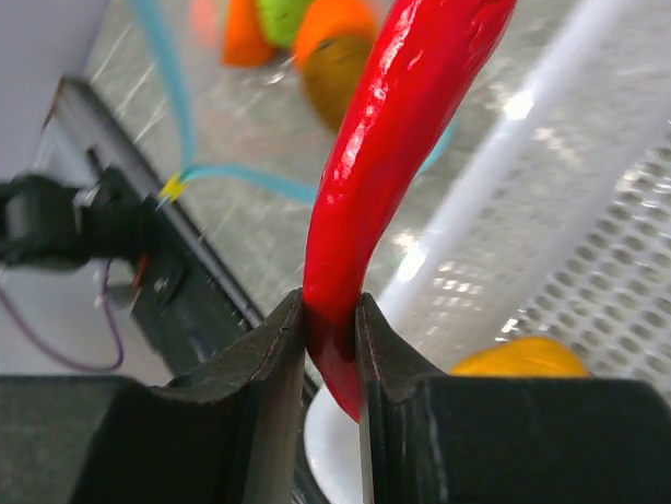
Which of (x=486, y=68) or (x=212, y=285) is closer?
(x=486, y=68)

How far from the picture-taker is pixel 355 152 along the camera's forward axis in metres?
0.111

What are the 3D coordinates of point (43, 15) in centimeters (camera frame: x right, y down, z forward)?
(-37.5, -30.3, 55.1)

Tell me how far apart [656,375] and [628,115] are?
0.140 meters

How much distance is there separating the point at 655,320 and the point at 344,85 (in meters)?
0.225

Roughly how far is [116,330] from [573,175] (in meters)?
0.526

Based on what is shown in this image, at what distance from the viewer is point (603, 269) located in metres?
0.242

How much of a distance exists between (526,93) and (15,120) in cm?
71.5

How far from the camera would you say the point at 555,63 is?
0.168m

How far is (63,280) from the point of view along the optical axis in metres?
0.617

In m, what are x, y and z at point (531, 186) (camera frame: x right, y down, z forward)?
(0.095, -0.032, 0.204)

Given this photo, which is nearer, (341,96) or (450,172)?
(341,96)

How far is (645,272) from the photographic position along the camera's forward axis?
23.1 centimetres

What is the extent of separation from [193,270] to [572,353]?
35.8 centimetres

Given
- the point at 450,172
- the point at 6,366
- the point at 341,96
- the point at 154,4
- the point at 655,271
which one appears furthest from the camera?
the point at 6,366

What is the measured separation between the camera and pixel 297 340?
115mm

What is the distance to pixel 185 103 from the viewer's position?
468mm

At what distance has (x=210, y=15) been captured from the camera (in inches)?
17.50

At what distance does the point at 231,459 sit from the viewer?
0.058 m

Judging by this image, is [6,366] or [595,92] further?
[6,366]

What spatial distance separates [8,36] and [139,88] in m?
0.193

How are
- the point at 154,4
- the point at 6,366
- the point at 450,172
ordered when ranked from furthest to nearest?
the point at 6,366 → the point at 154,4 → the point at 450,172

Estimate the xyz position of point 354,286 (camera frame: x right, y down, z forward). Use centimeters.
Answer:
(0.6, 1.1, 13.1)
